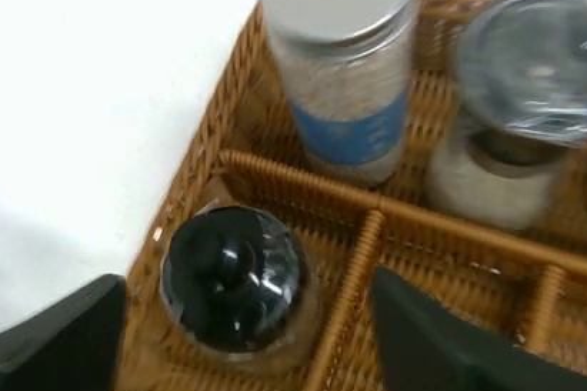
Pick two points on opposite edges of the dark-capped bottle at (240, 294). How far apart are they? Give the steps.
Physical span ≈ 5.7 cm
Opposite edges: (203, 350), (287, 227)
Apparent span = √((287 − 203)² + (350 − 227)²) = 149 px
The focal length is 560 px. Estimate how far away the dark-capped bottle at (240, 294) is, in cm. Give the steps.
Depth = focal length × physical span / apparent span = 560 × 5.7 / 149 = 21.4 cm
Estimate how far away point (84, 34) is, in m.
0.424
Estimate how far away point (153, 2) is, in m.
0.422
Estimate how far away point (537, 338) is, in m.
0.242
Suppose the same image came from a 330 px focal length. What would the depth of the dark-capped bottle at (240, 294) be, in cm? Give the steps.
Depth = focal length × physical span / apparent span = 330 × 5.7 / 149 = 12.6 cm
